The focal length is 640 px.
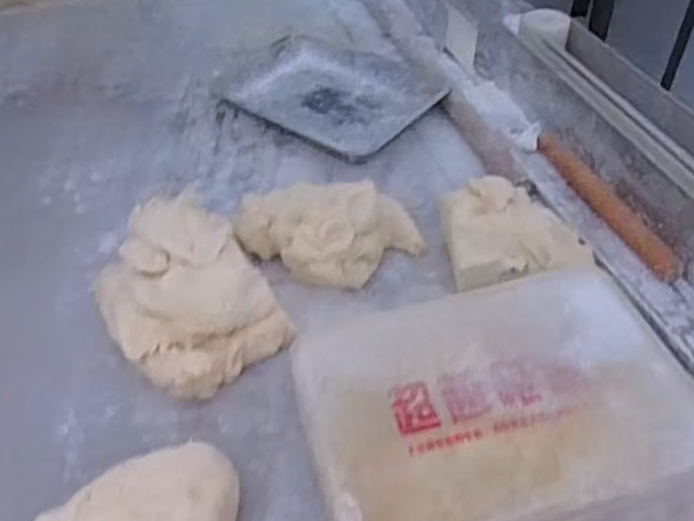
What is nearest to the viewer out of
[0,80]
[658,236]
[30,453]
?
[30,453]

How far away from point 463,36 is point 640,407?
0.85 meters

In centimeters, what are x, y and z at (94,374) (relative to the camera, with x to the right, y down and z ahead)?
(-28.9, 13.1, 73.6)

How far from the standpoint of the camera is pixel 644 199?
2.713 ft

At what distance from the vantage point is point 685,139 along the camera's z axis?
2.996ft

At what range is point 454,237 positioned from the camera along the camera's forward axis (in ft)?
2.56

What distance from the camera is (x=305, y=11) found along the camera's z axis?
1.36 m

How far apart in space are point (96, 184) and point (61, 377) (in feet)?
1.19

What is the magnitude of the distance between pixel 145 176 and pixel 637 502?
0.80 meters

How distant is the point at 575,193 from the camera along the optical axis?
0.92m

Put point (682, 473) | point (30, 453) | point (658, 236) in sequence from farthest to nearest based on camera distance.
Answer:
point (658, 236)
point (30, 453)
point (682, 473)

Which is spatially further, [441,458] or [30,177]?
[30,177]

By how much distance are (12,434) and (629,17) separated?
1619 millimetres

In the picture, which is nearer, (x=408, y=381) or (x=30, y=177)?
(x=408, y=381)

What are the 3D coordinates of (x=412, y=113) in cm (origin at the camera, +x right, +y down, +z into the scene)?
(10.8, -24.0, 105.2)

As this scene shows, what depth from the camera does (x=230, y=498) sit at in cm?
58.0

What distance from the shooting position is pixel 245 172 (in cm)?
99.7

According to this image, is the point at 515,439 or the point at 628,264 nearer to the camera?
the point at 515,439

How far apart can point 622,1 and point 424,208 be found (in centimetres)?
107.3

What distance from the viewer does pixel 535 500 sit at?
50.9 cm

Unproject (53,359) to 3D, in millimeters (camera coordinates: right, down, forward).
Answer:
(-343, 116, 752)

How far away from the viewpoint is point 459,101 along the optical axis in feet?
3.43

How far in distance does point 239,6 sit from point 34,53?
16.90 inches
